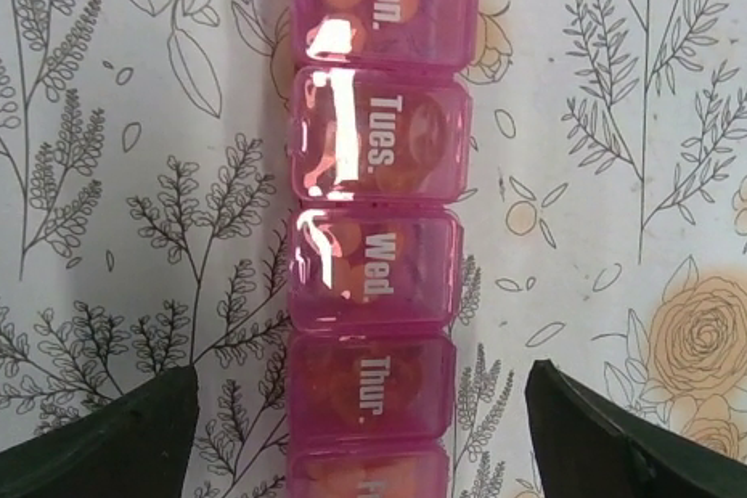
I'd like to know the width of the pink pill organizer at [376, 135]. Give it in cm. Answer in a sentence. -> Measured across, the pink pill organizer at [376, 135] comes to 2.7 centimeters.
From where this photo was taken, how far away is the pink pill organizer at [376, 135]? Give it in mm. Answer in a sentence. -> From the viewpoint of this photo, the pink pill organizer at [376, 135] is 134 millimeters away.
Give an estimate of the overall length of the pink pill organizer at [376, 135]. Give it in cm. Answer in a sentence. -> The physical length of the pink pill organizer at [376, 135] comes to roughly 3.9 centimeters.
